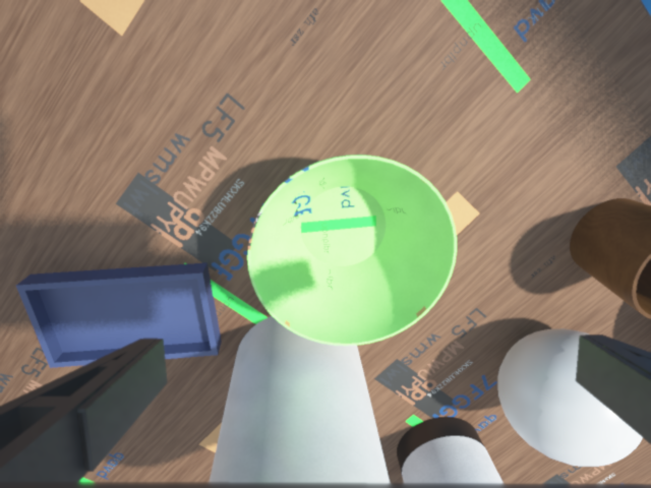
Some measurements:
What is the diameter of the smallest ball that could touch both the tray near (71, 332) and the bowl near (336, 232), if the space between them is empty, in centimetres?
4
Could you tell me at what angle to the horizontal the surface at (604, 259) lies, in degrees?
87
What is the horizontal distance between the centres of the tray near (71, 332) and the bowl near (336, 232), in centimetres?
12
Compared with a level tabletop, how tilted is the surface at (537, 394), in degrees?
65
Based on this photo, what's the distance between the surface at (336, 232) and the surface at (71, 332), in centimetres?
15
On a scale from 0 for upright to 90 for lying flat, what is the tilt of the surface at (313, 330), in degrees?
11
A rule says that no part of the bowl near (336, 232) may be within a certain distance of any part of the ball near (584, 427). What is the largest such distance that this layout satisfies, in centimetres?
7
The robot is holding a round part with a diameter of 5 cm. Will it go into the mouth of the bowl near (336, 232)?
yes
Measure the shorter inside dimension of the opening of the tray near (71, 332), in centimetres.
4
